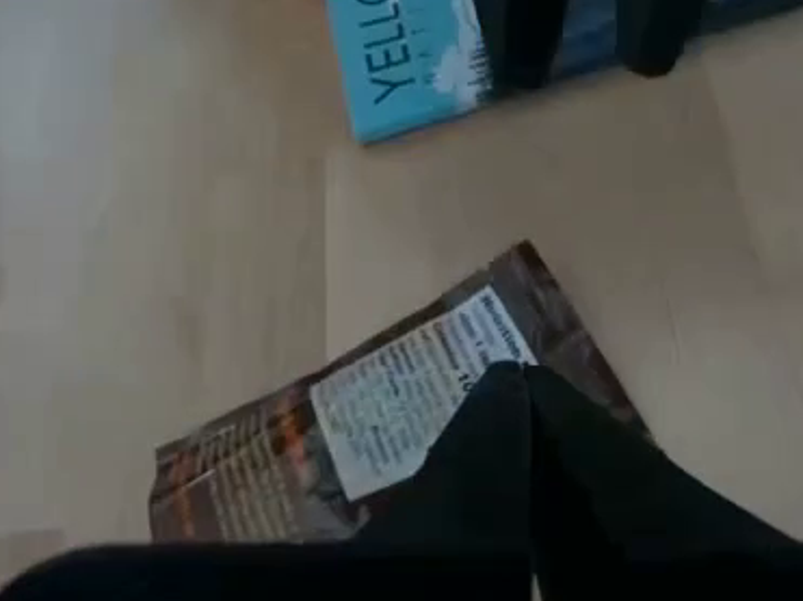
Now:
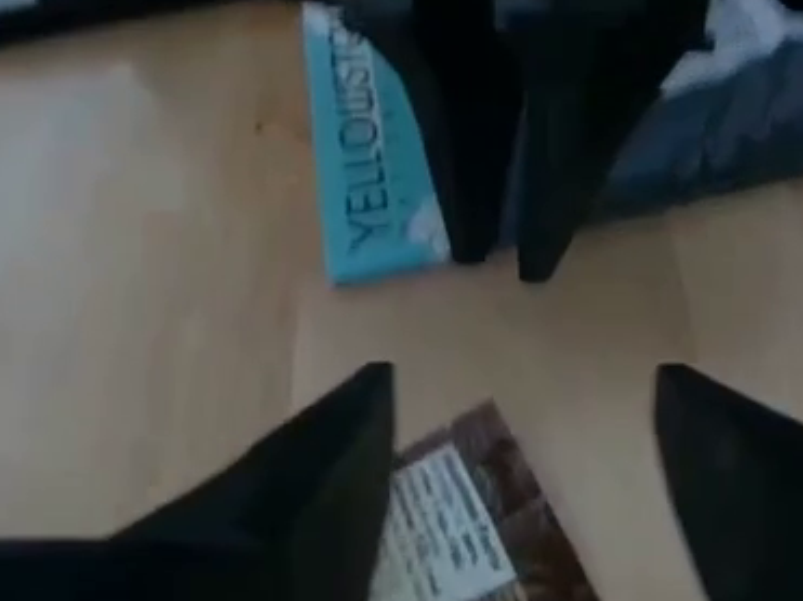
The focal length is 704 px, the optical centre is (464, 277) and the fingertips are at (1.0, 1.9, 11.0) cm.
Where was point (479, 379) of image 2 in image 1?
[515, 223]
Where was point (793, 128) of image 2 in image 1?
out of view
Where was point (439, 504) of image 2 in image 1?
[480, 343]
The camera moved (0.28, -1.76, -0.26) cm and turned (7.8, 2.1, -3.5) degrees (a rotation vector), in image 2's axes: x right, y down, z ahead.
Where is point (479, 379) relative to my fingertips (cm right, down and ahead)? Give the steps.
Same point in image 1: (515, 223)
Lens distortion: small
Corrected for the turn = (515, 223) rotated by (-7.8, -2.1, 3.5) degrees = (489, 321)
Disparity in y = 321 - 379 = -58 px
Pixels from centre = 321 - 277 = 44 px
Depth = (focal length * move down - pixels from centre * move ahead) / disparity = (704 * (-1.76) - 44 * (-0.26)) / (-58) = (-1239.04 - (-11.44)) / (-58) = -1227.6 / (-58) = 21.2 cm
Right of the camera = (x - centre x) * depth / focal length = (479 - 464) * 21.2 / 704 = 0.5 cm
Down from the camera = (y - centre y) * depth / focal length = (379 - 277) * 21.2 / 704 = 3.1 cm
Offset = (right, down, depth) - fingertips = (0.5, 3.1, 21.2) - (1.0, 1.9, 11.0) = (-0.5, 1.2, 10.2) cm
Between the fingers? no
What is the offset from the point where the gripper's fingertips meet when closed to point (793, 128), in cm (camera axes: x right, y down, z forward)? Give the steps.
Same point in image 1: out of view, so can't triangulate
Depth by eye ≈ 23.6 cm
Right of the camera = (x - centre x) * depth / focal length = (793 - 464) * 23.6 / 704 = 11.0 cm
Down from the camera = (y - centre y) * depth / focal length = (128 - 277) * 23.6 / 704 = -5.0 cm
Offset = (right, down, depth) - fingertips = (11.0, -5.0, 23.6) - (1.0, 1.9, 11.0) = (10.0, -6.9, 12.6) cm
Between the fingers? no
